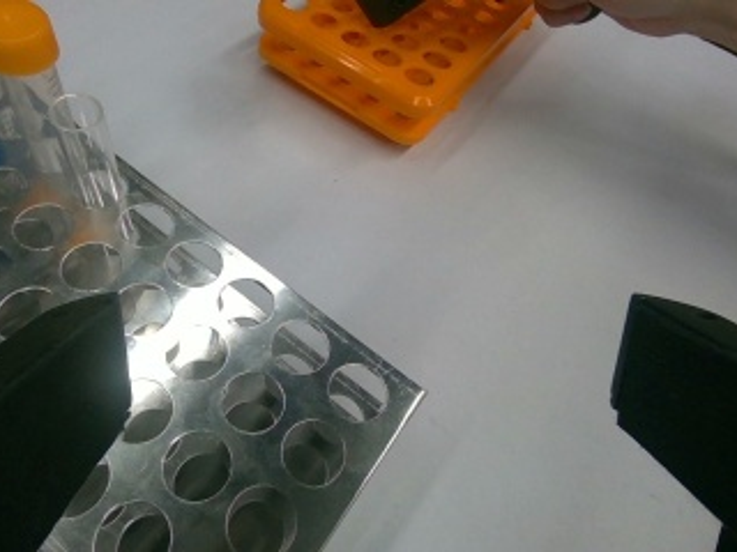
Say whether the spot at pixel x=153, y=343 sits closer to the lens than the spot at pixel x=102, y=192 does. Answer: yes
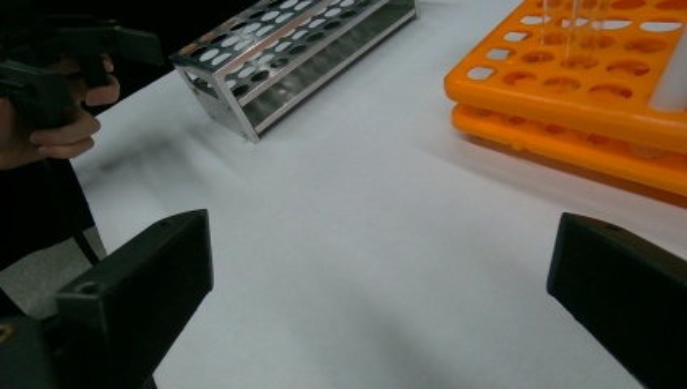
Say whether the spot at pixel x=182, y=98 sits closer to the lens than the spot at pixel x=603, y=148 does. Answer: no
